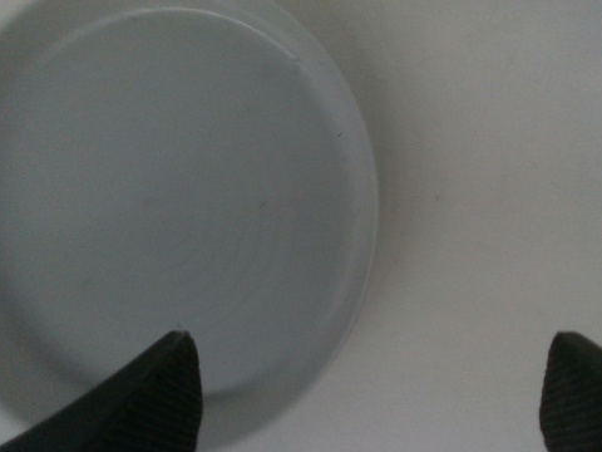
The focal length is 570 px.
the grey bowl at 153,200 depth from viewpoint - 23.7 cm
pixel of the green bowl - Not in this picture
